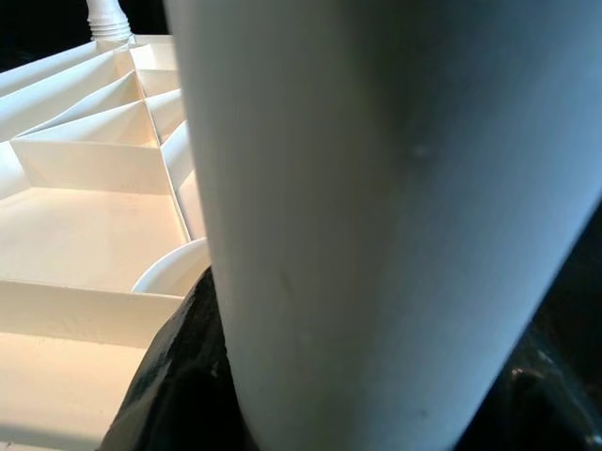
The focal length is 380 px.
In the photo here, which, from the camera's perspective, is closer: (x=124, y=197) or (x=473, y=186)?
(x=473, y=186)

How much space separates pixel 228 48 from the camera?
0.149ft

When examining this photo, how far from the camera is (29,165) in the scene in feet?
0.657

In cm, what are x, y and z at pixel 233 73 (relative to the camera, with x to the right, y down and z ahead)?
(-0.8, -1.8, 4.6)

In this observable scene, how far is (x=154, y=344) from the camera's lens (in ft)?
0.218

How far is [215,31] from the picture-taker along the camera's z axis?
46 mm

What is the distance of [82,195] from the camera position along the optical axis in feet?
0.616

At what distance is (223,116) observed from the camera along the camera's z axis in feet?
0.164

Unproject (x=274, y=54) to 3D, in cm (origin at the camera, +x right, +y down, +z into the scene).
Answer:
(-0.3, -1.9, 4.3)

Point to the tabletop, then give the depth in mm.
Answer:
(84, 226), 171 mm

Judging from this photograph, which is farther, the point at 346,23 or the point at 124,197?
the point at 124,197

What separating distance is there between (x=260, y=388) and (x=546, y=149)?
5.1cm

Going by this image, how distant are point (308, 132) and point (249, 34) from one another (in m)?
0.013

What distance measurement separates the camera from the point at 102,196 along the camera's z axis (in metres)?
0.186

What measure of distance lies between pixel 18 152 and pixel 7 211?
1.43 inches

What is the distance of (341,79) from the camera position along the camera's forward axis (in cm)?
4.2

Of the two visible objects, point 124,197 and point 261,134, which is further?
point 124,197
